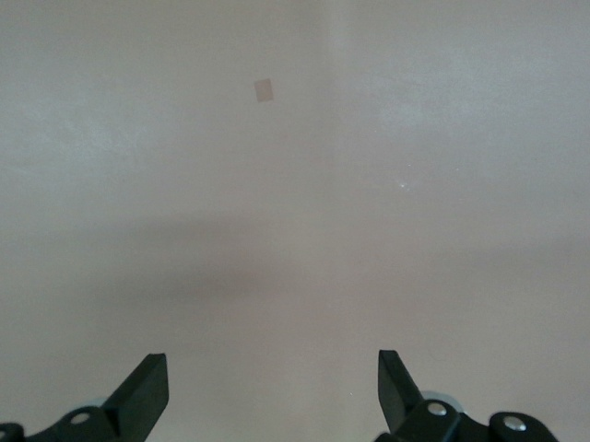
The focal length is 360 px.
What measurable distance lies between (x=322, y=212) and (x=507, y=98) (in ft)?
1.01

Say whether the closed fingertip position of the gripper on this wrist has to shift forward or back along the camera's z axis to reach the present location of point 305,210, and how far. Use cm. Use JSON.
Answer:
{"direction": "forward", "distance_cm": 37.7}

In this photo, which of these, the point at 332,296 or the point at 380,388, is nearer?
the point at 380,388

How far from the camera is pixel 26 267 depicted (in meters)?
0.57

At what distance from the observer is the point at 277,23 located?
1.601ft

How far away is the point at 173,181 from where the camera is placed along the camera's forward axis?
0.54 metres

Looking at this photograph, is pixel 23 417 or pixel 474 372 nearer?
pixel 474 372

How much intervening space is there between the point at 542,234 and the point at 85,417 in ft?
2.02

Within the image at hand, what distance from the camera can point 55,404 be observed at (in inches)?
24.64

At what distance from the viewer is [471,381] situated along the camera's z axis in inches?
23.38

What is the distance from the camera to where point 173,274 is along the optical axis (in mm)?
570

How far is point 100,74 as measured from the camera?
508 mm

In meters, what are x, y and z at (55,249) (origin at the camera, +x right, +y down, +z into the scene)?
(-0.387, 0.038, 0.566)

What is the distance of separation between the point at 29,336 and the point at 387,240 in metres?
0.62

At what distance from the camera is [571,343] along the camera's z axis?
1.884 feet

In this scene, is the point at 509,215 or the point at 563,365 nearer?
the point at 509,215

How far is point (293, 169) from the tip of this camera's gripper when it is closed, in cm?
39.2

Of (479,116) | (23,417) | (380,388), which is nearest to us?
(380,388)

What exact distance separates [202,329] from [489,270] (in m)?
0.47

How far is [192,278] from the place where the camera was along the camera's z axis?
570 millimetres

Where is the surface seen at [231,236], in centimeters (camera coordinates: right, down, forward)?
(-10.2, 1.7, 55.4)

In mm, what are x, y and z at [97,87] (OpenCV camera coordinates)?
(-290, -200, 512)

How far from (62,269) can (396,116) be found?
1.880 ft

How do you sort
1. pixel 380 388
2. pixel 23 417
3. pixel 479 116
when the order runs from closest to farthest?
pixel 380 388 < pixel 479 116 < pixel 23 417

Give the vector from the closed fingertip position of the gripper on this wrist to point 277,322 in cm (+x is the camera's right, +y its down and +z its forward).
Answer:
(-2.2, 9.7, 41.8)

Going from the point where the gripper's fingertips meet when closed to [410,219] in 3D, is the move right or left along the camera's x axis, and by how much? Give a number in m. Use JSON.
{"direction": "right", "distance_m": 0.181}

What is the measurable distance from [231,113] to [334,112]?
14.7 centimetres
